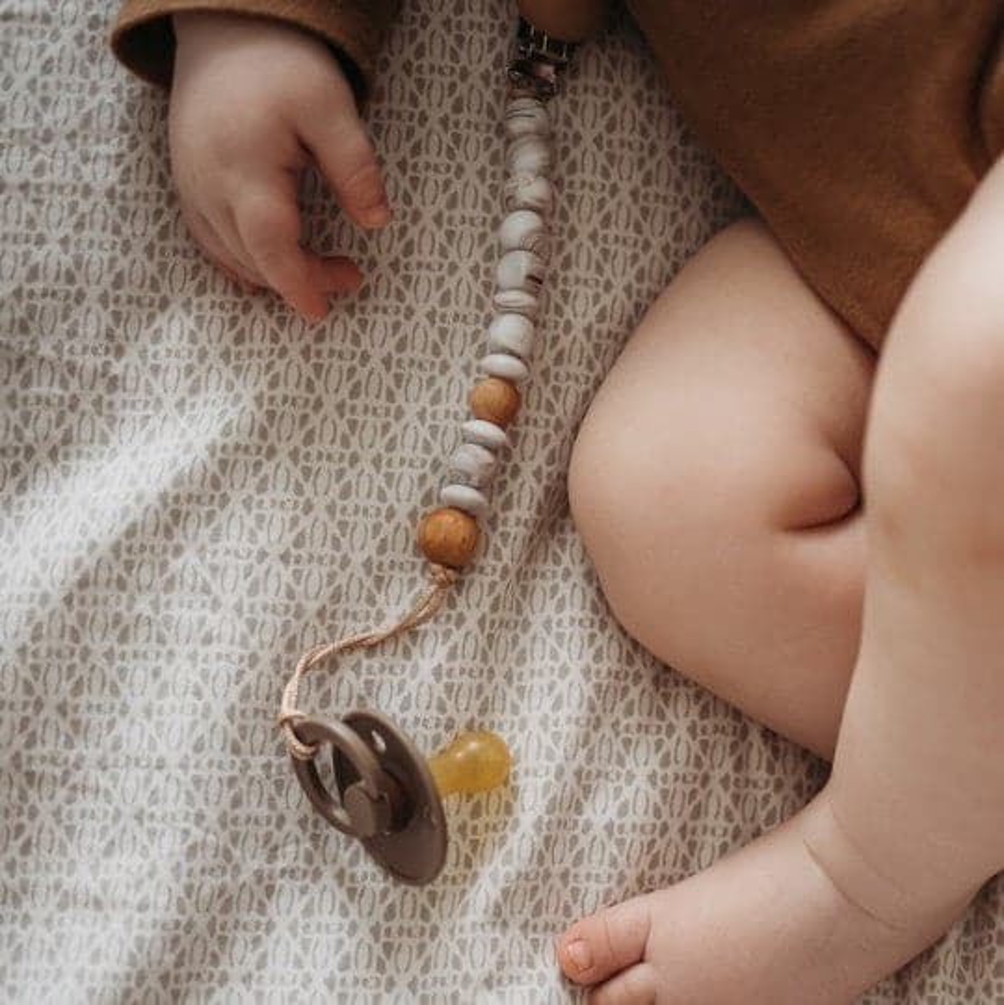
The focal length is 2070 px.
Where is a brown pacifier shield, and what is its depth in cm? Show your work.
Pixel: (417, 790)
Endpoints: (367, 712), (430, 881)
Apparent span = √((430 - 367)² + (881 - 712)²) = 180 px
Physical span ≈ 4.2 cm
Depth = focal length · physical span / apparent span = 2070 · 4.2 / 180 = 48.3 cm
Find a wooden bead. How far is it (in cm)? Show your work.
Pixel: (449, 537)
Endpoints: (426, 513), (469, 561)
Apparent span = √((469 - 426)² + (561 - 513)²) = 64 px
Physical span ≈ 1.6 cm
Depth = focal length · physical span / apparent span = 2070 · 1.6 / 64 = 51.8 cm
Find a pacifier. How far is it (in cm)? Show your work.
Pixel: (395, 786)
Endpoints: (292, 762), (501, 784)
Apparent span = √((501 - 292)² + (784 - 762)²) = 210 px
Physical span ≈ 4.9 cm
Depth = focal length · physical span / apparent span = 2070 · 4.9 / 210 = 48.3 cm
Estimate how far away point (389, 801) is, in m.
0.476
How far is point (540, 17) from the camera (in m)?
0.518
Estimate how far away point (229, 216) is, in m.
0.505
